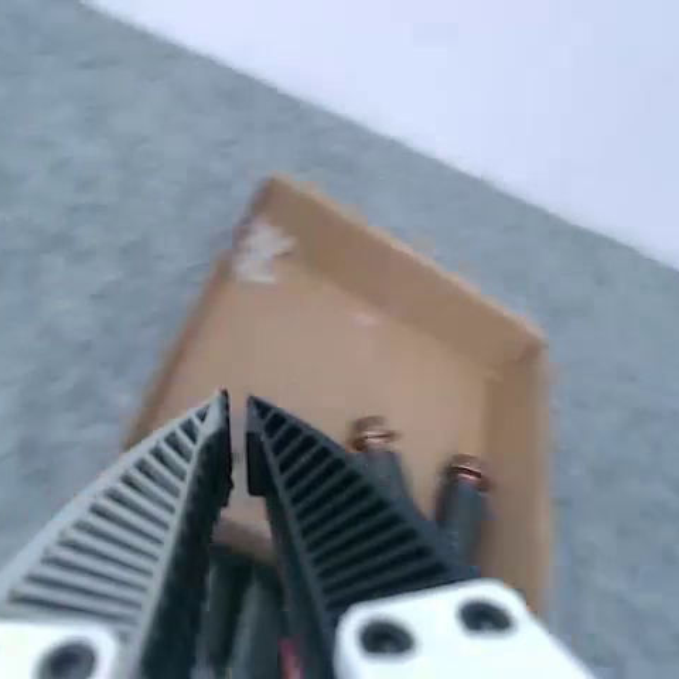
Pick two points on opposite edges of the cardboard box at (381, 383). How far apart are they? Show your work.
Real span ≈ 16.1 cm
Edge pixels: (195, 308), (548, 450)
Span in pixels = √((548 − 195)² + (450 − 308)²) = 380 px
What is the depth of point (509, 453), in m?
0.289
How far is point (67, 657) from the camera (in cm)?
6.9
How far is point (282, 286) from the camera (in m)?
0.297
